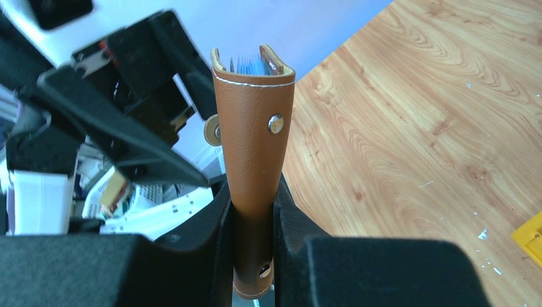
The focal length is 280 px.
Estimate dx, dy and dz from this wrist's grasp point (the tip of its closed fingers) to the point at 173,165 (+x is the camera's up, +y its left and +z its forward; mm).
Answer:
(10, 61, 44)

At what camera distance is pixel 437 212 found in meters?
0.386

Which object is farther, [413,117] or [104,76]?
[413,117]

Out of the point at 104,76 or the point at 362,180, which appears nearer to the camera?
the point at 104,76

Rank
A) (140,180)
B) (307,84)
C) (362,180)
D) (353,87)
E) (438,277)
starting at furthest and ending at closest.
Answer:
1. (307,84)
2. (353,87)
3. (362,180)
4. (140,180)
5. (438,277)

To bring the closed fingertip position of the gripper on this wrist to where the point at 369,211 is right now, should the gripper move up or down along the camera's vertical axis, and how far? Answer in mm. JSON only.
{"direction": "down", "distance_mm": 77}

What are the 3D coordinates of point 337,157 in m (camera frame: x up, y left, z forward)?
(-0.011, -0.131, 0.527)

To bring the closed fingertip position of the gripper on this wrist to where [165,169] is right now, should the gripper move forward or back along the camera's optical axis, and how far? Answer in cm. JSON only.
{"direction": "forward", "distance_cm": 5.4}

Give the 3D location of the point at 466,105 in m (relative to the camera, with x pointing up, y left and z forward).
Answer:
(0.072, -0.306, 0.421)

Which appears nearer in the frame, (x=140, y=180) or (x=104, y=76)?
(x=104, y=76)

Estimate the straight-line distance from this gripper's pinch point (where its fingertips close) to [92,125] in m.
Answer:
0.128

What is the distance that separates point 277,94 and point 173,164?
128 mm

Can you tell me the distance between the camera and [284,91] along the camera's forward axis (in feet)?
0.288

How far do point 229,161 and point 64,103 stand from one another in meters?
0.136

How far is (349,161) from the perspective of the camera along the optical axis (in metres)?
0.506

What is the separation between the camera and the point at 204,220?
9.0 centimetres

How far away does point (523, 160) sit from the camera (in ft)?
1.154

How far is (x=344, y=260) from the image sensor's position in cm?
3.2

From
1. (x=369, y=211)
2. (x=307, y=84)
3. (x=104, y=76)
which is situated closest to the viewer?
(x=104, y=76)

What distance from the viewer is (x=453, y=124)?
1.382ft

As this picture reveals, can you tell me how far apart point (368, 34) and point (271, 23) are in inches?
8.52

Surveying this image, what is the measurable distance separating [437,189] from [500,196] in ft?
0.233

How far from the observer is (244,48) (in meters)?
0.624

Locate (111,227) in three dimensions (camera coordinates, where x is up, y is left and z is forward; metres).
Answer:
(-0.126, 0.262, 0.455)

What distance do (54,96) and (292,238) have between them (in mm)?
180

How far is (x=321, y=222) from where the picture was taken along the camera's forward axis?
0.489 m

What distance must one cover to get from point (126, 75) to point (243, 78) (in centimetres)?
16.3
